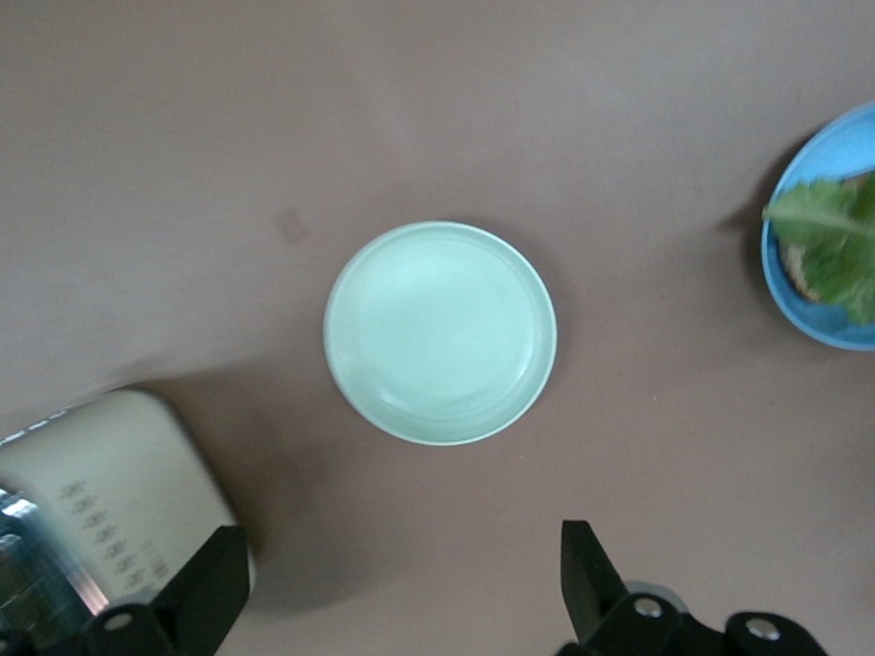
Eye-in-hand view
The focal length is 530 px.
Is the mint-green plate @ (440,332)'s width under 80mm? No.
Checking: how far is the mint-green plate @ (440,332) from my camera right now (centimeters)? It's roughly 47.3cm from the lens.
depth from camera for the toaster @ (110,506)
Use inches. Estimated at 15.3in.
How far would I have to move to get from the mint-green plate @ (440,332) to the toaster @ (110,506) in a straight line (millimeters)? My estimate is 289mm.
